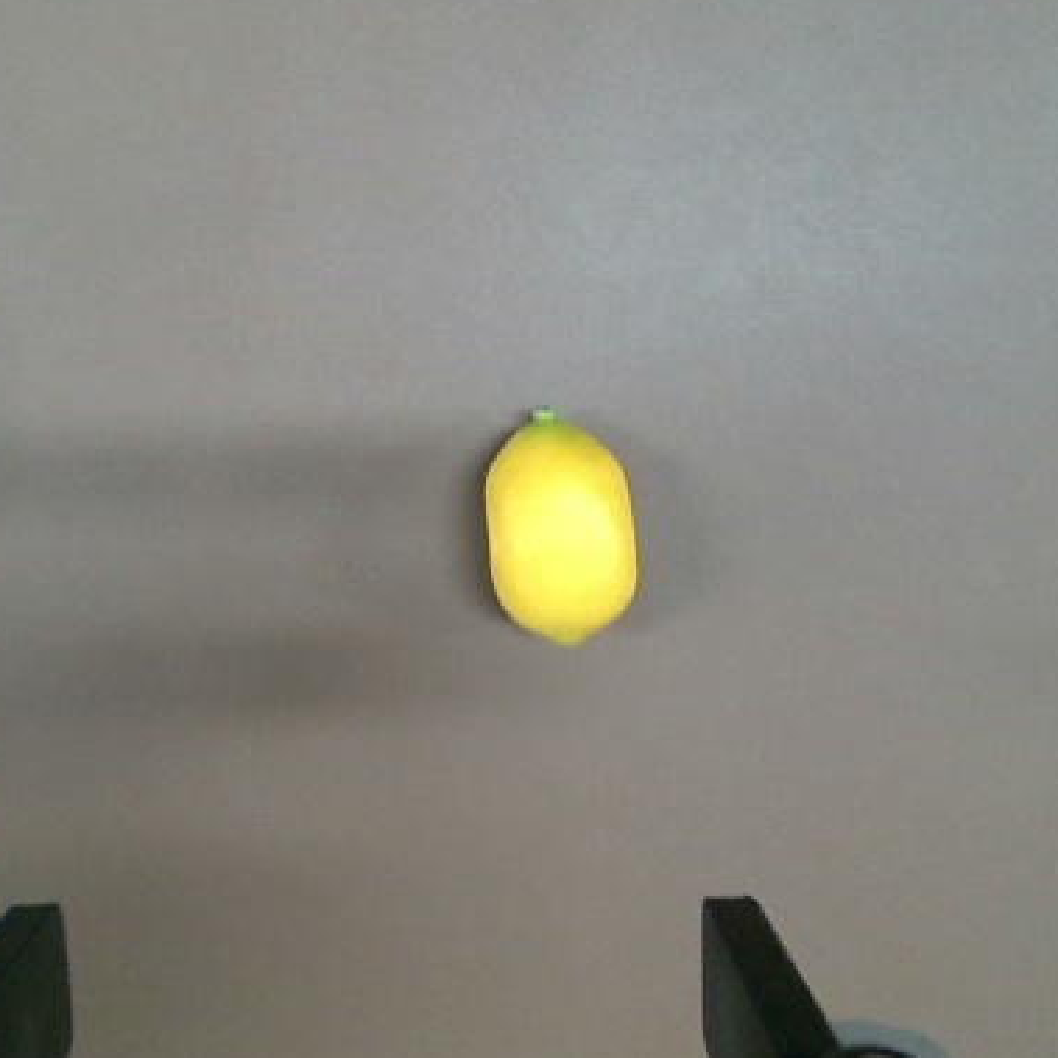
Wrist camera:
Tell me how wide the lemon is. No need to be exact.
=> 6 centimeters
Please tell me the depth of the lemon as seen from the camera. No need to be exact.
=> 40 centimeters
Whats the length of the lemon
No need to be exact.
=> 9 centimeters
